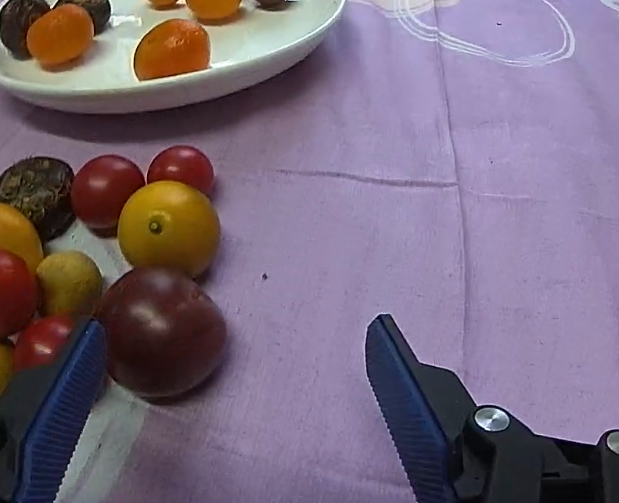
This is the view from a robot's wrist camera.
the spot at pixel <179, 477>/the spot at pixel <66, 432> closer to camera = the spot at pixel <66, 432>
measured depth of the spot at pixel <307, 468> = 0.14 m
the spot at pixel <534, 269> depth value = 0.19 m
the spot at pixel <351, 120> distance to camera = 0.25 m
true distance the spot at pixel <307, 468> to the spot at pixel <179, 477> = 0.04 m
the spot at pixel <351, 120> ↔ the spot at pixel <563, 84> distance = 0.15 m
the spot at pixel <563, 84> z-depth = 0.27 m
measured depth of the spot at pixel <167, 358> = 0.13 m
